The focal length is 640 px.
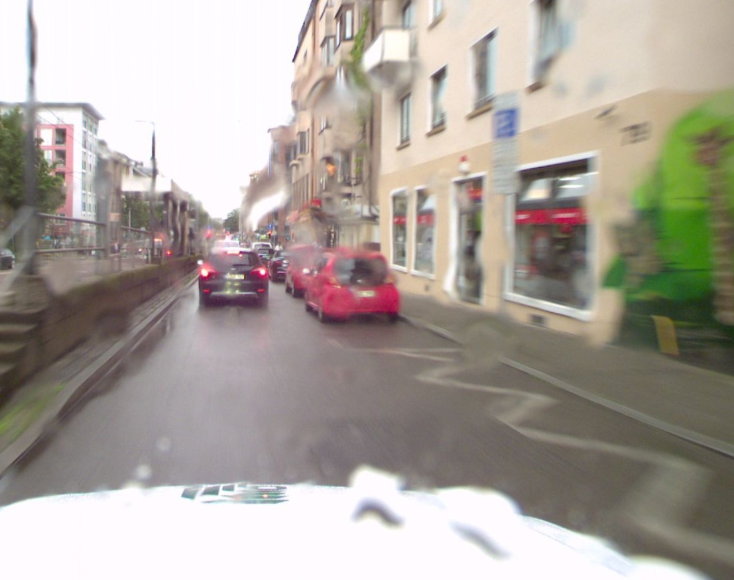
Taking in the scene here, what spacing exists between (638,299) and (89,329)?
775 centimetres

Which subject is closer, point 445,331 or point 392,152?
point 445,331

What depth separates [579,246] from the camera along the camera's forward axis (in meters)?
11.8

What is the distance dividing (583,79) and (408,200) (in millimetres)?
9924

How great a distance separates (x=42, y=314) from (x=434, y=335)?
7.10 metres

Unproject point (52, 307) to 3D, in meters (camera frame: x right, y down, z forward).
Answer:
(-3.53, 0.21, 6.67)

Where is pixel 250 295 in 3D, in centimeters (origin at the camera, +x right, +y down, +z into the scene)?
(-284, 14, 1518)

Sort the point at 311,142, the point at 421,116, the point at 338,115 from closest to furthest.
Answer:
the point at 421,116 < the point at 338,115 < the point at 311,142

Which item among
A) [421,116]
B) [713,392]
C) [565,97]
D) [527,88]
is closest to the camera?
[713,392]

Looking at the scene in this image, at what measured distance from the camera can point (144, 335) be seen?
10654 millimetres

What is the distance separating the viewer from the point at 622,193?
1015 cm

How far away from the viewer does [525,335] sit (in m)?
11.4

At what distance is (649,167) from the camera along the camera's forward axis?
955cm

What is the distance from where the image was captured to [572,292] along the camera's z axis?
11.4 metres

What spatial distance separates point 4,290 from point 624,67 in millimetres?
8948

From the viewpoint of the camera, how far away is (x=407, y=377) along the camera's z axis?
25.9 feet

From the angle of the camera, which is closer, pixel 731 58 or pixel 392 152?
pixel 731 58

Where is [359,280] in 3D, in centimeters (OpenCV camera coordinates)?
(-26, -22, 1314)

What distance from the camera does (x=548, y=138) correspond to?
1217cm

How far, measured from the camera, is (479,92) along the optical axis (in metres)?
15.7

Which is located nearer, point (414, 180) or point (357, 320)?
point (357, 320)

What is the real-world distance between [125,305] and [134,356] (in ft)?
12.8

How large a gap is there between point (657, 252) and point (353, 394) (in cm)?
505
